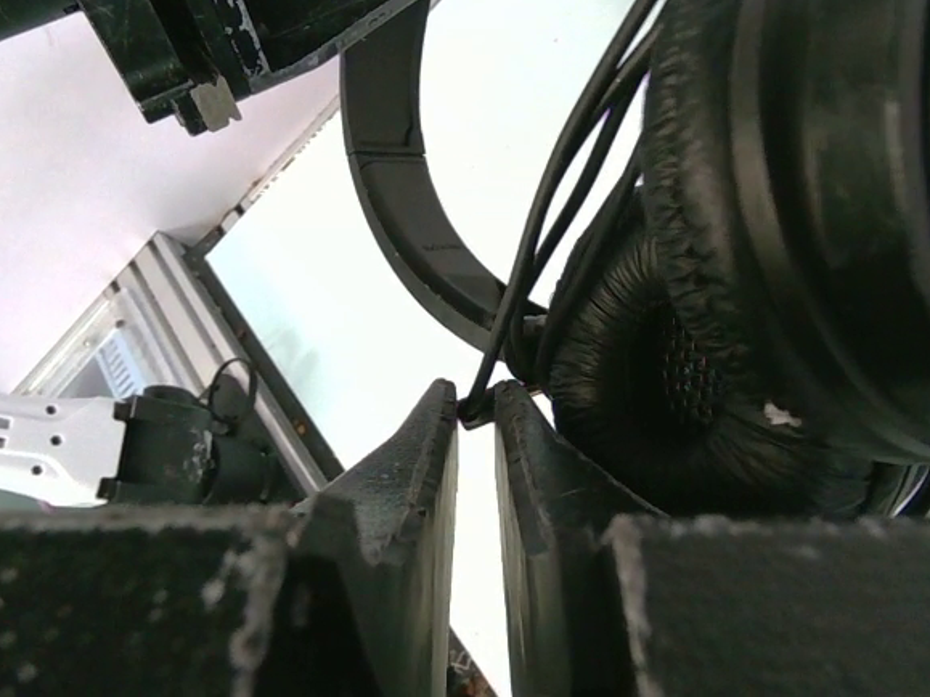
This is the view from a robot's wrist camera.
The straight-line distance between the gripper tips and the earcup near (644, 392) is 1.8 in.
